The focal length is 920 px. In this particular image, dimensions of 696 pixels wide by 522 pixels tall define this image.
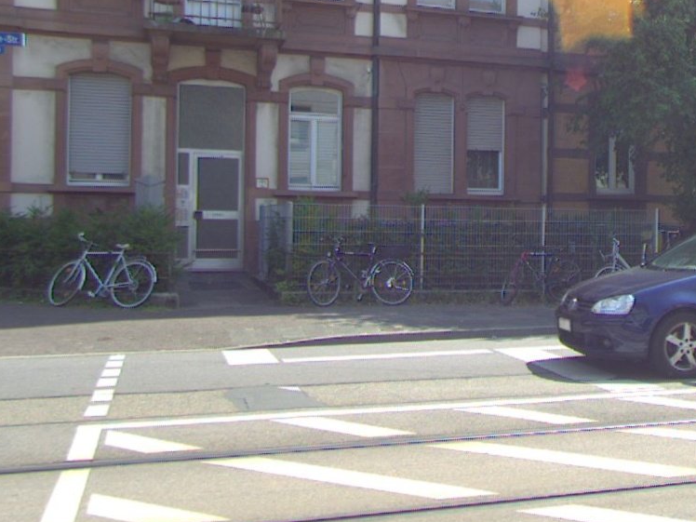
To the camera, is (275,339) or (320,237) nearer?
(275,339)

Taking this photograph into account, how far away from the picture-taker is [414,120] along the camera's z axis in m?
19.3

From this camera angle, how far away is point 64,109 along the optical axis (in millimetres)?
18051

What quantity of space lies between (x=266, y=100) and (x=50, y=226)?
527 cm

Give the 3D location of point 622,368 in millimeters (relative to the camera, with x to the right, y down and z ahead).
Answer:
(2620, 1002, 8533)

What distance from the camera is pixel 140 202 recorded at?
1520 cm

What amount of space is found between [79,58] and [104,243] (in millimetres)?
4734

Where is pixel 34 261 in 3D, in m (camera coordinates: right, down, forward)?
(-4.75, -0.01, 15.16)

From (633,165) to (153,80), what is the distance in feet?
34.6

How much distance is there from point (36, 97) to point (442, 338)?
33.5ft

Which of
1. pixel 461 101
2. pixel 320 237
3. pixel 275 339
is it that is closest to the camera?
pixel 275 339

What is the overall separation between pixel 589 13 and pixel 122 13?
8.82m

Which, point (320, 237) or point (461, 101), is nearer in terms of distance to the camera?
point (320, 237)

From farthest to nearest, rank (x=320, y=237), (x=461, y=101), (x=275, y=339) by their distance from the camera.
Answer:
(x=461, y=101) > (x=320, y=237) > (x=275, y=339)

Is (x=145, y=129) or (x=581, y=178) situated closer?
(x=145, y=129)

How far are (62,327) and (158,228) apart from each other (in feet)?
10.9

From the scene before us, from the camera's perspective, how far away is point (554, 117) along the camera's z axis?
1988 cm

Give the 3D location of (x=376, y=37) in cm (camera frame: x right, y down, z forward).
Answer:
(61, -440, 1874)

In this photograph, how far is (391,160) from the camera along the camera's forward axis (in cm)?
1896

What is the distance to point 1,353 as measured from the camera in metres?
10.9

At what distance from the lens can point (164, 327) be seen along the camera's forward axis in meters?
12.0

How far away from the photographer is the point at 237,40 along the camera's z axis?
18331mm

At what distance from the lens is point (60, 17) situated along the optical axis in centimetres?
1765
